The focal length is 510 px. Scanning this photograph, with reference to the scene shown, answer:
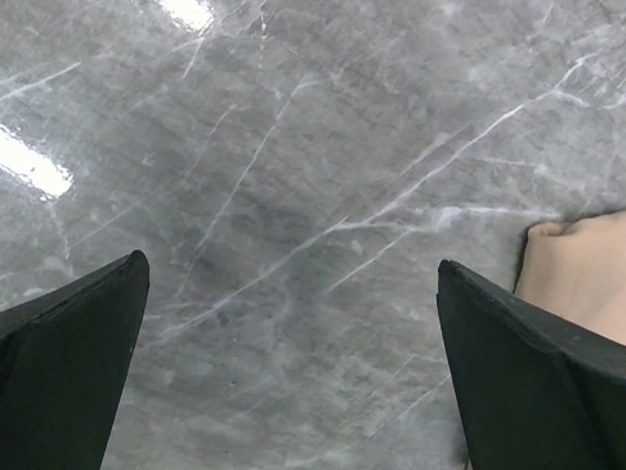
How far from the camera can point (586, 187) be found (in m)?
0.311

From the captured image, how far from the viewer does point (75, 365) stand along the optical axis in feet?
0.348

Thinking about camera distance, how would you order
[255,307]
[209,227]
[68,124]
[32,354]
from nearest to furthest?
[32,354] → [68,124] → [209,227] → [255,307]

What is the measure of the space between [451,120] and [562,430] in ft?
0.701

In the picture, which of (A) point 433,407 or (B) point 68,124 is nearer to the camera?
(B) point 68,124

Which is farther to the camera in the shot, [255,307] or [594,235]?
[594,235]

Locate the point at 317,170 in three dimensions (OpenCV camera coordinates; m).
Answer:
(0.002, -0.032, 0.252)

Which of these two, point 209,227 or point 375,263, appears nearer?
point 209,227

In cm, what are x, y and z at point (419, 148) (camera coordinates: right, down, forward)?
(5.6, -4.6, 26.6)

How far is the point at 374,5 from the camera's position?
0.235 metres

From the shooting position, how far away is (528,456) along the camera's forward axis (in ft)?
0.291

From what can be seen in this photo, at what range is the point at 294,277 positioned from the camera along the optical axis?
26.6 centimetres

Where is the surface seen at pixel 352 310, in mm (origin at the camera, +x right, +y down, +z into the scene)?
(22, 42, 284)

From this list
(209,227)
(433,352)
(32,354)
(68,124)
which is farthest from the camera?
(433,352)

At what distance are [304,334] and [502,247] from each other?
0.130m

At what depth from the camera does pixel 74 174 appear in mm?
217

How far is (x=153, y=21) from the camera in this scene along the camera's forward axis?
208 mm

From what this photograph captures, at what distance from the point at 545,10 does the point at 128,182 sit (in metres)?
0.234

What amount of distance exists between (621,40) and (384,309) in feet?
0.684

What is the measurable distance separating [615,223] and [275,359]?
23.5 cm

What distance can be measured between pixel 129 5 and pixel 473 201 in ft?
0.663

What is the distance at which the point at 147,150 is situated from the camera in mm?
224

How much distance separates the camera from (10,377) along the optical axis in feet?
0.273
